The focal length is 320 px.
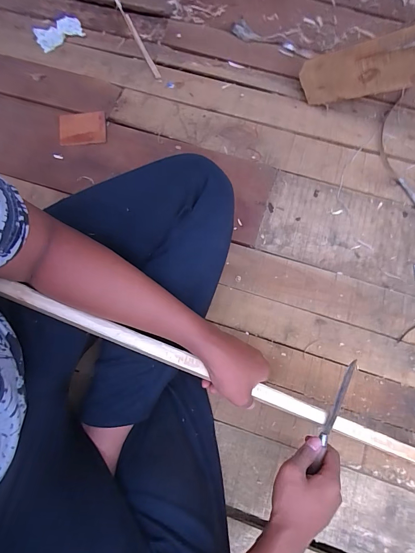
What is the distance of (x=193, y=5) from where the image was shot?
842 mm

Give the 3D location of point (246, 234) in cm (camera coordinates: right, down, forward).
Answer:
(8.0, -8.7, 65.7)

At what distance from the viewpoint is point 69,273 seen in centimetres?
38.5

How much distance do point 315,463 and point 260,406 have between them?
0.141 m

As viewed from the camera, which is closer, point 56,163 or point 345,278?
point 345,278

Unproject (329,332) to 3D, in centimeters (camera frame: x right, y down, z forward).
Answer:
(22.5, 10.3, 59.1)

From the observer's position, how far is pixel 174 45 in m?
0.808

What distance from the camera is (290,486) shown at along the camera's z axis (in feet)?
1.294

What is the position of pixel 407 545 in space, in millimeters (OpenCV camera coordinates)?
(307, 413, 489)

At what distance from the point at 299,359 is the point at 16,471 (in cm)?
48.0

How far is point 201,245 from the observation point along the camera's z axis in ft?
1.449

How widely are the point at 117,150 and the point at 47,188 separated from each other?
0.173 metres

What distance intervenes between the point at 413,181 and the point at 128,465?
75.3 cm

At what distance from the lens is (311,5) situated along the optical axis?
0.876 metres

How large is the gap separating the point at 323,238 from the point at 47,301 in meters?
0.523

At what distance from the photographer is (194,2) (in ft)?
2.788

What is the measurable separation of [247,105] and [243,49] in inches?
6.57

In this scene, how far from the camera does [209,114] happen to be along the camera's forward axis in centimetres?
75.0

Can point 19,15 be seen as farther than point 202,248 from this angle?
Yes

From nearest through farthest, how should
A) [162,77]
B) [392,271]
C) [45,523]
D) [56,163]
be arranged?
1. [45,523]
2. [392,271]
3. [56,163]
4. [162,77]

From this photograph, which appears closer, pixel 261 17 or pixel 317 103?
pixel 317 103

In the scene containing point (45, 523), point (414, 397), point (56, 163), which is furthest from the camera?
point (56, 163)

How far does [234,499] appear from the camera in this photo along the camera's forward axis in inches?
20.44
